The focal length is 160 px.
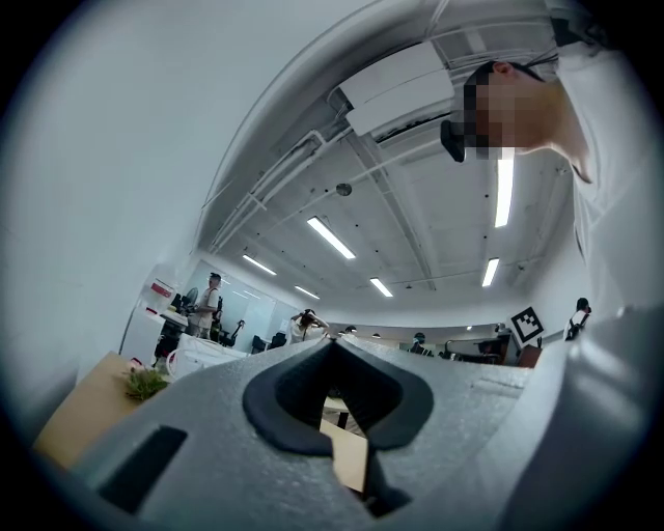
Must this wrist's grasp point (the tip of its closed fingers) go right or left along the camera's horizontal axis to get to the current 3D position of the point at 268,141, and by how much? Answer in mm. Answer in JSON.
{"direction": "left", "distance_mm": 921}

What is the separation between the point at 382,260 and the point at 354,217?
1.77 m

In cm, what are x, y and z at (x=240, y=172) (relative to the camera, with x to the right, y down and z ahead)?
(-155.2, -150.4, 219.6)

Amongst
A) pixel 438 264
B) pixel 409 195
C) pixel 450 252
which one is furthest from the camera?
pixel 438 264

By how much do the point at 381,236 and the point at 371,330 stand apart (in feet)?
11.86

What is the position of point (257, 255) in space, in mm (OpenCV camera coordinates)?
(-2835, -242, 5594)

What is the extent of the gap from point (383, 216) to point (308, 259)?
3191 millimetres

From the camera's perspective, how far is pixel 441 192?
2.15 metres

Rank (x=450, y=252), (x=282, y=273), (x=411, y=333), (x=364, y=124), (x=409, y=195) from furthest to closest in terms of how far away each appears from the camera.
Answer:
1. (x=282, y=273)
2. (x=411, y=333)
3. (x=450, y=252)
4. (x=409, y=195)
5. (x=364, y=124)

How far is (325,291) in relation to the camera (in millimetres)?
6598

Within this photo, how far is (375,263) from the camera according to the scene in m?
4.62

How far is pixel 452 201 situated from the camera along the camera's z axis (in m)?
2.21

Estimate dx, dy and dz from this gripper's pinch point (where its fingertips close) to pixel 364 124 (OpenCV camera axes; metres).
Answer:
(0.292, -1.342, 1.066)

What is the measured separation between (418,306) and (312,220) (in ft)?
15.21

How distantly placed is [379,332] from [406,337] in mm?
979

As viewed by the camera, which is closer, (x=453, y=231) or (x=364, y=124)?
(x=364, y=124)

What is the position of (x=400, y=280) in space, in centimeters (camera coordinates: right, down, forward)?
(230.4, 62.7, 501.2)

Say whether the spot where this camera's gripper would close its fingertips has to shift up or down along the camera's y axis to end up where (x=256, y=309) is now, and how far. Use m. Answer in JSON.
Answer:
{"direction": "down", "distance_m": 1.652}

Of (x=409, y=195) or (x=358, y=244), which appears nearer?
(x=409, y=195)

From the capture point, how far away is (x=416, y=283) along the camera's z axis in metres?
4.90

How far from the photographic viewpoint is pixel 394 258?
13.592 ft

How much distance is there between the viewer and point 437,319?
438.8cm

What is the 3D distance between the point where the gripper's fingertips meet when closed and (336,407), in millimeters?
1187

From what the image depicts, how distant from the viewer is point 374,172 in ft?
7.27

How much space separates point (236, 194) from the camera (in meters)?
3.08

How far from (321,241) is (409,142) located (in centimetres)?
316.1

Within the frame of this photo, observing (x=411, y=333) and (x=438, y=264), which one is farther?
(x=411, y=333)
